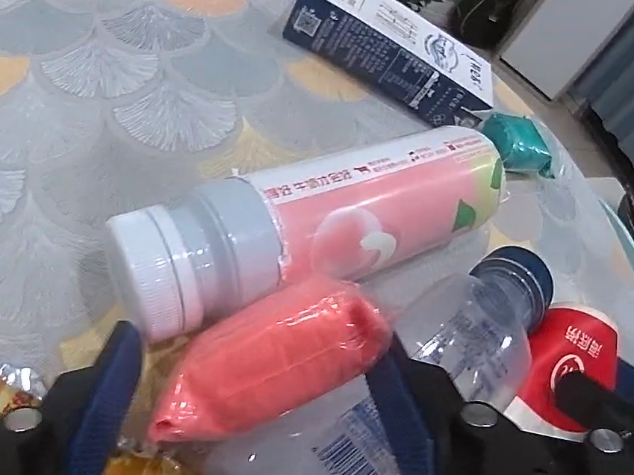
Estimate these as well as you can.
Question: Quick check: is the pink packet too wide for fingers that open to 5 cm?
Answer: no

Question: In the image, does the pink packet appear up or down from the pink-and-white bottle?
Answer: down

Question: Along the camera's depth axis, is the pink packet closer or farther than the pink-and-white bottle?
Answer: closer

